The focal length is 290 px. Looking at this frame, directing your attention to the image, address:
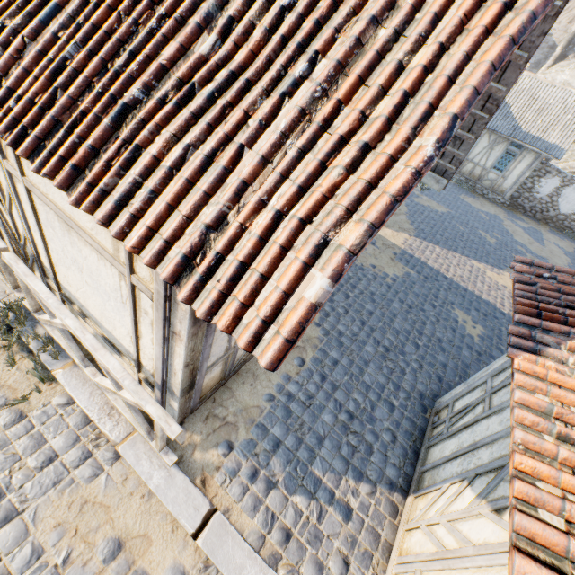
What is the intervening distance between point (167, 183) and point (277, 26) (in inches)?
59.8

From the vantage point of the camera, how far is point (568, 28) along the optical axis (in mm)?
36812

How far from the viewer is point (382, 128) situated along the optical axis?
1.91m

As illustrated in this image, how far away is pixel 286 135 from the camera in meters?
2.05

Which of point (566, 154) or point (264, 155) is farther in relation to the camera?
point (566, 154)

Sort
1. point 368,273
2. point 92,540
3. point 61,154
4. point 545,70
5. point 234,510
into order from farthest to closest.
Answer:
point 545,70 → point 368,273 → point 234,510 → point 92,540 → point 61,154

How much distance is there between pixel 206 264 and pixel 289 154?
96 centimetres

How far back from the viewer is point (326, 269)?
1790 millimetres

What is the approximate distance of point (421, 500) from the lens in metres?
4.04

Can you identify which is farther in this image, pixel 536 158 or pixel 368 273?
pixel 536 158

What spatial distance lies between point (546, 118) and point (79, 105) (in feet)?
78.6

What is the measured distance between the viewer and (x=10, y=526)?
2.97m

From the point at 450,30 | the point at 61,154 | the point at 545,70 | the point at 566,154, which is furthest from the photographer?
the point at 545,70

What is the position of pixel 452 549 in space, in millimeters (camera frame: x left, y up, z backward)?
(-1700, -2701, -2965)

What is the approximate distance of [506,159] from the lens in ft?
59.7

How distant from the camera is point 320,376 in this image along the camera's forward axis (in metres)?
5.39

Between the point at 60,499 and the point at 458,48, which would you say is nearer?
the point at 458,48

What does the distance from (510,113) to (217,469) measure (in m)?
23.8

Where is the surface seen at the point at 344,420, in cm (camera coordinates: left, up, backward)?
(-98, -227, -493)

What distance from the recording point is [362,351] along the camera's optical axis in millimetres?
6156

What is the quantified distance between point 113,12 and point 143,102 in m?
1.11

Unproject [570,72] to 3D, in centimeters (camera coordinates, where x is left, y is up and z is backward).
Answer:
(-3605, 2736, -3656)

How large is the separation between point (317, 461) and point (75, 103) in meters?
5.14
